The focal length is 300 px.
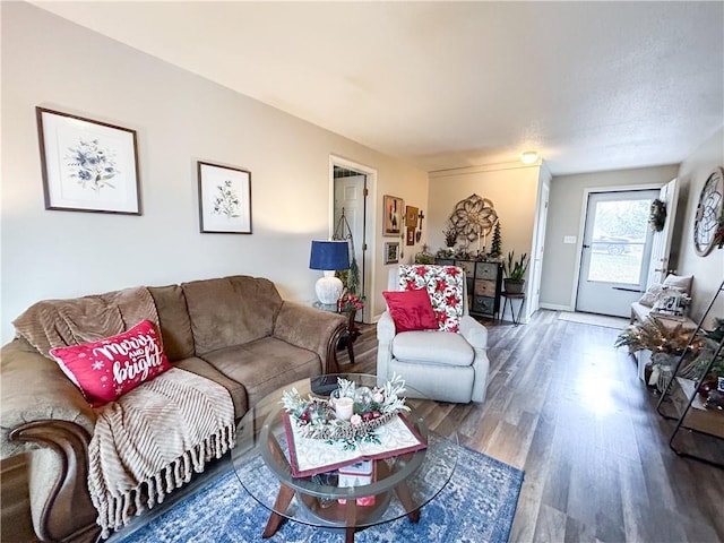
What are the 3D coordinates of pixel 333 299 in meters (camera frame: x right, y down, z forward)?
(-0.28, 0.27, 2.90)

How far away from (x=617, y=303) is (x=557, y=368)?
2.89m

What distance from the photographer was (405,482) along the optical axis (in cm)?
118

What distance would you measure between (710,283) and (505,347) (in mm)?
1827

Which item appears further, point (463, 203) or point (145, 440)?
point (463, 203)

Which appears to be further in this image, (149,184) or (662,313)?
(662,313)

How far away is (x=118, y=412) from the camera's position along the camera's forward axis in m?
1.28

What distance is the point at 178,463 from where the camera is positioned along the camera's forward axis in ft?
4.39

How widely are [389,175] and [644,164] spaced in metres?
3.64

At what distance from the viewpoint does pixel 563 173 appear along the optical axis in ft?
16.2

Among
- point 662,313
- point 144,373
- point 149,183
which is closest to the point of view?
point 144,373

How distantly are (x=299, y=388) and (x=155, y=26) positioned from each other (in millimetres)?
2128

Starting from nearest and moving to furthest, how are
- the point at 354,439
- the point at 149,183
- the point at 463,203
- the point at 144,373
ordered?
the point at 354,439 < the point at 144,373 < the point at 149,183 < the point at 463,203

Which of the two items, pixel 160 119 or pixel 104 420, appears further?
pixel 160 119

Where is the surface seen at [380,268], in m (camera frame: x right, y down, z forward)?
(0.26, -0.04, 4.18)

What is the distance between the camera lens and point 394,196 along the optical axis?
4.28m

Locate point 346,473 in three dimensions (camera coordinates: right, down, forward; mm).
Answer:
(-56, 736, 1093)

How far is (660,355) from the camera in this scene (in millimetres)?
2271

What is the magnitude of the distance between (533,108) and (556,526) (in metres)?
2.79

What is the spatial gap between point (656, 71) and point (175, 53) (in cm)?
303

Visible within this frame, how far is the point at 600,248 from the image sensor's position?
4.84 meters

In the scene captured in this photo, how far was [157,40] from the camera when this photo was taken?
1738 millimetres

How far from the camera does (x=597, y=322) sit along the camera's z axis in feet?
14.6
